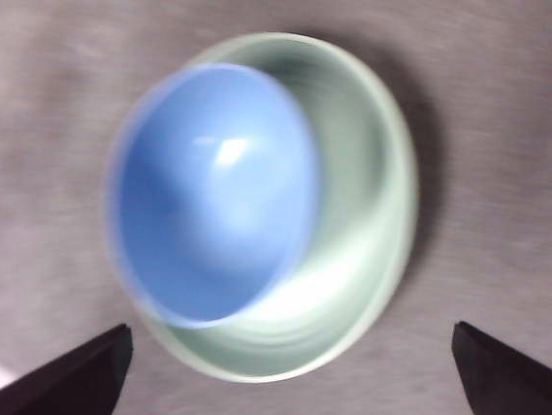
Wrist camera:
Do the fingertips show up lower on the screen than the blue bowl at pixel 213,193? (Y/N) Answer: Y.
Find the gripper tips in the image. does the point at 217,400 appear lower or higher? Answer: Lower.
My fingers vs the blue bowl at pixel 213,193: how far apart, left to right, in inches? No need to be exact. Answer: Left by 2 in.
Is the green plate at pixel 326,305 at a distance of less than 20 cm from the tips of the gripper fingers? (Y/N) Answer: Y.
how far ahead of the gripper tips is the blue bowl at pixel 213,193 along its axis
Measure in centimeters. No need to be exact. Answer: About 18 cm.
